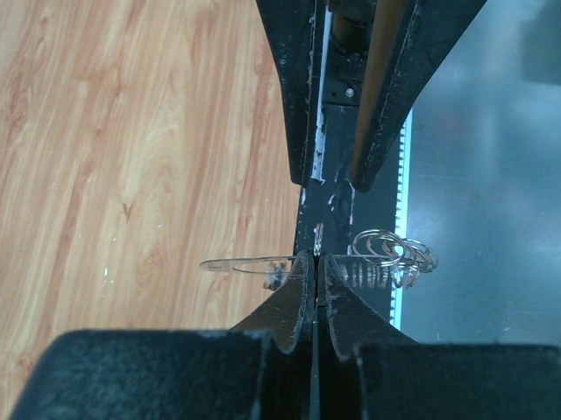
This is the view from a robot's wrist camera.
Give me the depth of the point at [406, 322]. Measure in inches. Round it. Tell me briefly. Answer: Roughly 17 in.
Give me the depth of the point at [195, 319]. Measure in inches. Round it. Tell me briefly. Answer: Roughly 17 in.
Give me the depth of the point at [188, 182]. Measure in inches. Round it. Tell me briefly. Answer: Roughly 19 in.
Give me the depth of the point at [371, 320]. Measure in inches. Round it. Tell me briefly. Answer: Roughly 3 in.
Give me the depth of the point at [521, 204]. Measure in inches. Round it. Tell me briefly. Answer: Roughly 17 in.
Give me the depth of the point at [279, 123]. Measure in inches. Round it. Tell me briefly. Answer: Roughly 19 in.
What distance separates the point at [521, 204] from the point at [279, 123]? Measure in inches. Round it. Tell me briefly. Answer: 13 in or so.
